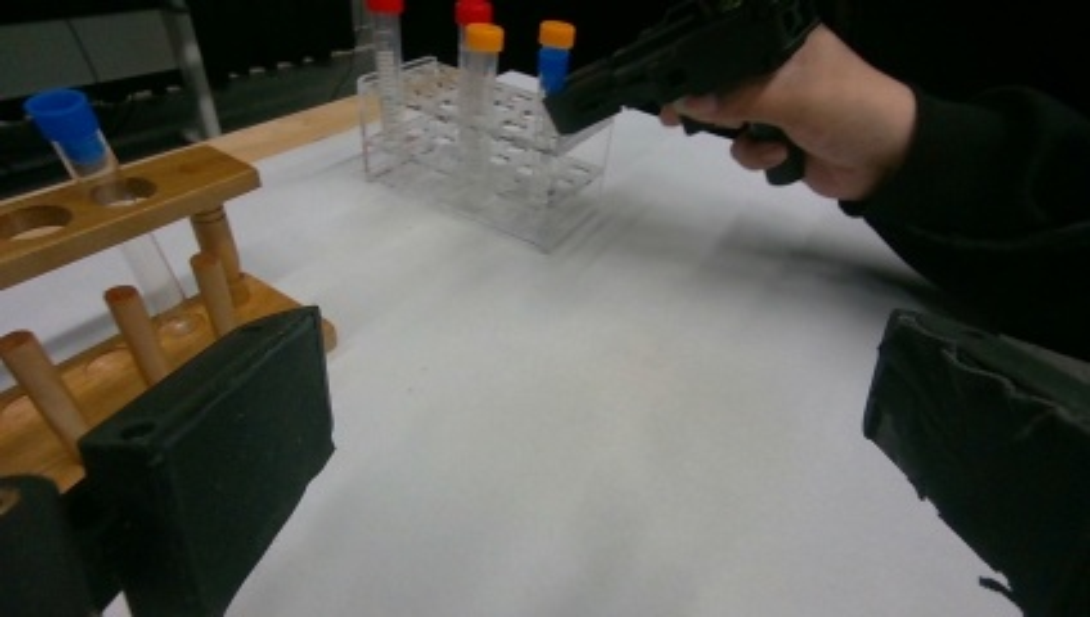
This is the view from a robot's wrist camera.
**What's the grasp width for the blue cap at pixel <57, 109>?**
1.6 cm

